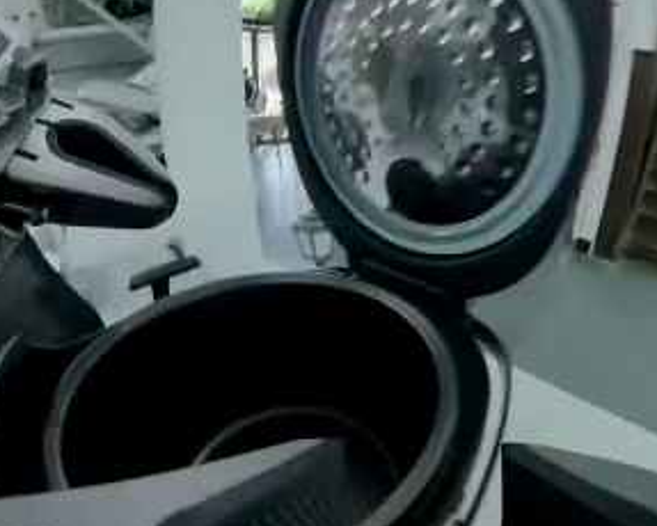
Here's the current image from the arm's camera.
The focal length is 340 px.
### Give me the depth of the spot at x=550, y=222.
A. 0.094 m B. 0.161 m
B. 0.161 m

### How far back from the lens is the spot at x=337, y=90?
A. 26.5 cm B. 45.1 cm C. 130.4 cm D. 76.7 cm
A. 26.5 cm

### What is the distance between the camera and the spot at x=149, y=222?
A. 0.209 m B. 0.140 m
A. 0.209 m

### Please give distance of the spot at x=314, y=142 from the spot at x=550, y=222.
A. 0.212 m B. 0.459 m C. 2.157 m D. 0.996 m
A. 0.212 m

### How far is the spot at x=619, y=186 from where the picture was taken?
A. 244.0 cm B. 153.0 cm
B. 153.0 cm

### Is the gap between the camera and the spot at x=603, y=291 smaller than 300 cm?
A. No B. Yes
B. Yes

